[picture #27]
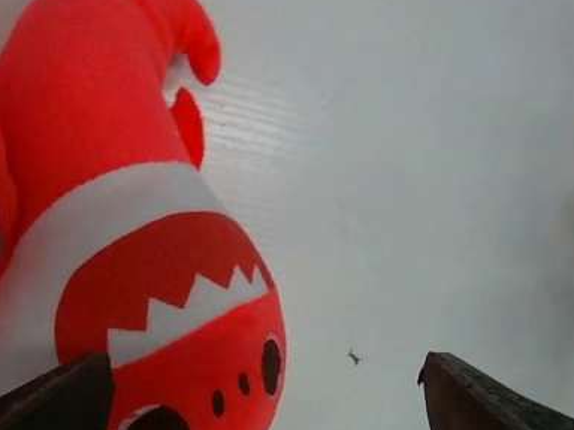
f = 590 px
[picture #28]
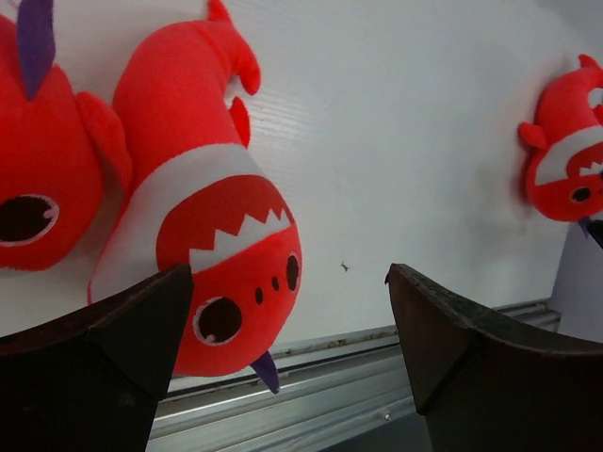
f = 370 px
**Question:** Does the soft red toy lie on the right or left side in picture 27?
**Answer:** left

